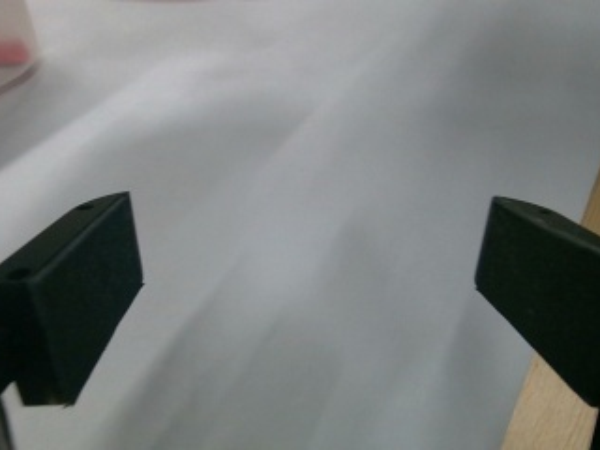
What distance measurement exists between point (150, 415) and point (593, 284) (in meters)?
0.11

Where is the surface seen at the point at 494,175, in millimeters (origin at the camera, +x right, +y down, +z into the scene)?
(85, -22, 181)

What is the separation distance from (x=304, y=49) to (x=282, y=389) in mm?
169

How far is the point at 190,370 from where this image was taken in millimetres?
121

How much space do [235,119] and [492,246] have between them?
4.86 inches

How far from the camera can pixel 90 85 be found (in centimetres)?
18.2

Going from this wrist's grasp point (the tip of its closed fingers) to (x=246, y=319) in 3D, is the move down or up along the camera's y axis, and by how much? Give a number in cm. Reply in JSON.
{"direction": "down", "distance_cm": 2.9}

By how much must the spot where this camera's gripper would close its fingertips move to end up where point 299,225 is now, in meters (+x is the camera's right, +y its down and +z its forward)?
(-0.005, -0.002, 0.042)

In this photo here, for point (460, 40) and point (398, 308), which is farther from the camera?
point (460, 40)

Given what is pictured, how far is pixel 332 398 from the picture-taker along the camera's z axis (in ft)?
0.40

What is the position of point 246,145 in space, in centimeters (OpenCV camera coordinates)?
(-2.3, -3.4, 17.3)

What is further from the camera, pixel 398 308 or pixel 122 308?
pixel 398 308

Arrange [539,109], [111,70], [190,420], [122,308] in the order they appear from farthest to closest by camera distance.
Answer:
[539,109] → [111,70] → [190,420] → [122,308]

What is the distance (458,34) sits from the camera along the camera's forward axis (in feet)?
0.78

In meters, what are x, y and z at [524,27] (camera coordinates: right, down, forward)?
(0.136, -0.121, 0.253)

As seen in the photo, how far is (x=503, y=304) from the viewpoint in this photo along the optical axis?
0.308ft

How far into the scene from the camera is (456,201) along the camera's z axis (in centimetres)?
17.0

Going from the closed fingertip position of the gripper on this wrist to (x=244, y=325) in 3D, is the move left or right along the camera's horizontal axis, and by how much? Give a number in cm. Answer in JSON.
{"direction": "left", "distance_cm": 2.3}

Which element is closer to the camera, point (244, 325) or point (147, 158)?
point (244, 325)

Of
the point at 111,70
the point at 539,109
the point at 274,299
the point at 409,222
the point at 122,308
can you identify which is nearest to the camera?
the point at 122,308

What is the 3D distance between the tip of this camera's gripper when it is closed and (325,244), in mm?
40

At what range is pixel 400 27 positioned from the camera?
9.27 inches

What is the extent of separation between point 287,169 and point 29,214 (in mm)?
98

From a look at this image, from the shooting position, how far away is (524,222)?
87mm

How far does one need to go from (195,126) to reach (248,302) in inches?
3.35

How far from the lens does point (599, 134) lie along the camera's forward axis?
20.6 centimetres
